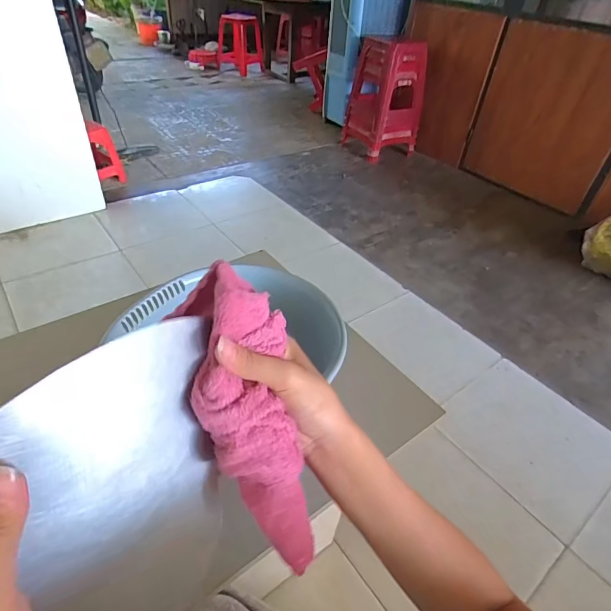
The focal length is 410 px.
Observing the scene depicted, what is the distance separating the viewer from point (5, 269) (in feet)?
4.79

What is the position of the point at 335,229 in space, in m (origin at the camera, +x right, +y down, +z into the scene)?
(0.129, -0.326, 1.766)

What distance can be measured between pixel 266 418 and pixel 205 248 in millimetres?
1406

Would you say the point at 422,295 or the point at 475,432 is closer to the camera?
the point at 475,432

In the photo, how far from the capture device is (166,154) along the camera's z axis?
91.67 inches

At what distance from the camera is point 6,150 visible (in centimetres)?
158.9

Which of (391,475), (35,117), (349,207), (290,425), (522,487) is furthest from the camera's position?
(349,207)

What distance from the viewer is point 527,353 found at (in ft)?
4.84

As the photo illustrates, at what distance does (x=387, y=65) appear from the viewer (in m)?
2.15

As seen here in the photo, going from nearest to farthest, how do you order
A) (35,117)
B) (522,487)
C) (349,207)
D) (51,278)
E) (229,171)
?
1. (522,487)
2. (51,278)
3. (35,117)
4. (349,207)
5. (229,171)

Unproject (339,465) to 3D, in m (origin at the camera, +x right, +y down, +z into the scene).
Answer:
(0.024, 0.113, 0.288)

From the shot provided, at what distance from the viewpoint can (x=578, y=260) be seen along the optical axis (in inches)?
77.04

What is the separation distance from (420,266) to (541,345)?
0.50 metres

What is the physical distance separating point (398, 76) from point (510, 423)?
1942mm

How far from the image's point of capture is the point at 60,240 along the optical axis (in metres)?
1.63

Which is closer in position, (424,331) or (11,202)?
(424,331)

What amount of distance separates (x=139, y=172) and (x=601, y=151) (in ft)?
7.14

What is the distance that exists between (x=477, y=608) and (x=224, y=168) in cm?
232.2

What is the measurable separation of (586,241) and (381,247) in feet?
2.87

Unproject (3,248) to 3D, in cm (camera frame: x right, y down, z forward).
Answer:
(-113.5, -21.5, 154.1)

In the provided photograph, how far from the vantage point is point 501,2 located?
2.04m

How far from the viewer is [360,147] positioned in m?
2.52

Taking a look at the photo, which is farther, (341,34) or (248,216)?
(341,34)
